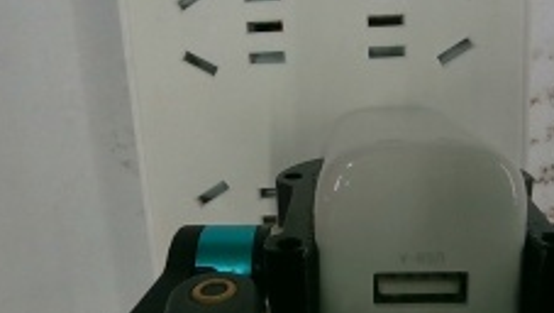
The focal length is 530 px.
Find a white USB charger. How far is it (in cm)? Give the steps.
Pixel: (420, 248)
Opposite edges: (320, 286), (518, 286)
Apparent span = 518 - 320 = 198 px
Actual span ≈ 3.0 cm
Depth = focal length * actual span / apparent span = 530 * 3.0 / 198 = 8.0 cm
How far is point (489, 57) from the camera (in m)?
0.111
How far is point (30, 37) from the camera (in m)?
0.141
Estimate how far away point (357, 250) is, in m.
0.078
